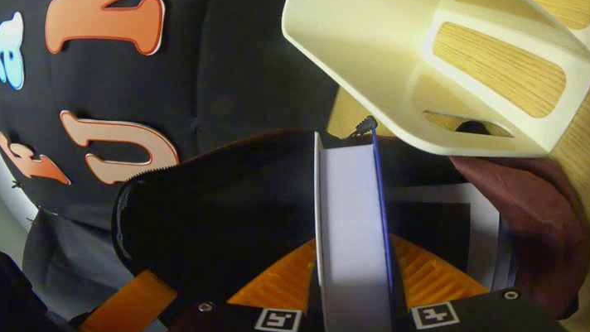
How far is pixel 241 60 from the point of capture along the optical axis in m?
0.467

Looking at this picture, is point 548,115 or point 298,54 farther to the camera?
point 298,54

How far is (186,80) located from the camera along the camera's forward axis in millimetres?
469

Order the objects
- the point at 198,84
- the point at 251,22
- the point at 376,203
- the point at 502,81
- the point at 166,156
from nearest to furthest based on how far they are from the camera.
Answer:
the point at 376,203
the point at 502,81
the point at 251,22
the point at 198,84
the point at 166,156

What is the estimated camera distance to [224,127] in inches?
23.06

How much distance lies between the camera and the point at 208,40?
41.7 centimetres

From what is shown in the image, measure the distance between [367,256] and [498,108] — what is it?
18.0 cm

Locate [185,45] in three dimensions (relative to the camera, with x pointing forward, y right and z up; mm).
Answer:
(412, -213, 235)

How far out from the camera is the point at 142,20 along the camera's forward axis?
347 mm

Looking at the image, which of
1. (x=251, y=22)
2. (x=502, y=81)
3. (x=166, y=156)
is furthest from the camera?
(x=166, y=156)

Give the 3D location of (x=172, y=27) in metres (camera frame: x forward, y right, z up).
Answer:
(0.378, -0.233, 0.262)

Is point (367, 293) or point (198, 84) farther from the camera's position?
point (198, 84)

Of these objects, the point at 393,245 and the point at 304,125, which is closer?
the point at 393,245

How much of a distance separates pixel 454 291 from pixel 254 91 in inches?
20.69

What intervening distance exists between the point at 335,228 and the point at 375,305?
1.91 inches

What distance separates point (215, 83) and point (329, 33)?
12.42 inches

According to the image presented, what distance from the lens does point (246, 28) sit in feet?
1.372

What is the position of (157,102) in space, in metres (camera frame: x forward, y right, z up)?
(0.487, -0.294, 0.135)

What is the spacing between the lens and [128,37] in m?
0.364

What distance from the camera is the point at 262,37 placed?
1.443ft

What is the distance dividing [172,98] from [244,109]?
0.524ft

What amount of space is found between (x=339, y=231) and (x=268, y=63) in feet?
1.480

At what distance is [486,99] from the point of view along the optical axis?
0.603ft
